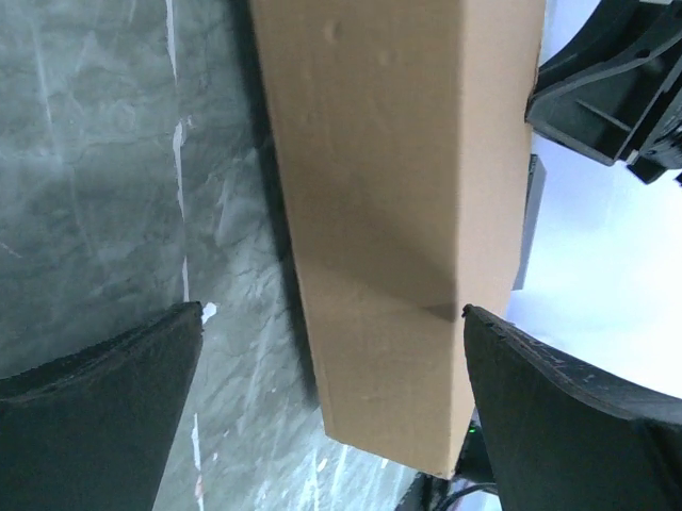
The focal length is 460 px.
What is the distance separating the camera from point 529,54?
0.231m

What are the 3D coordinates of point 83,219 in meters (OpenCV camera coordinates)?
(-0.065, -0.009, 0.116)

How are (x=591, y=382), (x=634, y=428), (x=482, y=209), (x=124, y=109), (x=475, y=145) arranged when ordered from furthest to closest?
(x=482, y=209)
(x=475, y=145)
(x=124, y=109)
(x=591, y=382)
(x=634, y=428)

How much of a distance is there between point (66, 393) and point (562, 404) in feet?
0.285

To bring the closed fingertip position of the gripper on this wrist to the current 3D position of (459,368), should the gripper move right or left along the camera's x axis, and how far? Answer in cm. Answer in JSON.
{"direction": "right", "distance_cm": 4.9}

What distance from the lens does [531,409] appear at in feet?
0.304

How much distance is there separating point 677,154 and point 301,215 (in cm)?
33.4

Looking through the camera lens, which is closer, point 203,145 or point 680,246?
point 203,145

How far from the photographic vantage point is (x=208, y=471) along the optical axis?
0.175 m

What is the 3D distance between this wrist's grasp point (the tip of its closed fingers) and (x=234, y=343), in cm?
4.7

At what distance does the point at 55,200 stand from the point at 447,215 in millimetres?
104

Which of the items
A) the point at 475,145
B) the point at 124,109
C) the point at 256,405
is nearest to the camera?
the point at 124,109

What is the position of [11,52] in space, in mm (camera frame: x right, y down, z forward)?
(-69, -42, 96)

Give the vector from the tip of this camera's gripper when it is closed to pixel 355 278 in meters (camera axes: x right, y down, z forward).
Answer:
(0.009, -0.010, 0.016)

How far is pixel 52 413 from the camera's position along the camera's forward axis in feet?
0.251

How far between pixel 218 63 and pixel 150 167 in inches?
1.60

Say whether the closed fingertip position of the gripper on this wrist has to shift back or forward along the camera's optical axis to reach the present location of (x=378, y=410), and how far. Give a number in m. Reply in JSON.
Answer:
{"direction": "forward", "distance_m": 0.045}

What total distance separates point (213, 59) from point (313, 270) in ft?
0.257

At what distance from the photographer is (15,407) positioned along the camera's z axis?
0.224 feet

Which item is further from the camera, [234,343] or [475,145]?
[234,343]

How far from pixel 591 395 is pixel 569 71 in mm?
276

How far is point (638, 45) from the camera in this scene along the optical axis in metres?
0.271

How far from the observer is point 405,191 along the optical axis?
140 millimetres

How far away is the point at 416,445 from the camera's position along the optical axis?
0.194 metres

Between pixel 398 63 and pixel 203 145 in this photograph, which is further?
pixel 203 145

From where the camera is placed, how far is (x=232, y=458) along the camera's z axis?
0.611ft

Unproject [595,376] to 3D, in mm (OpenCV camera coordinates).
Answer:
(49, 23, 88)
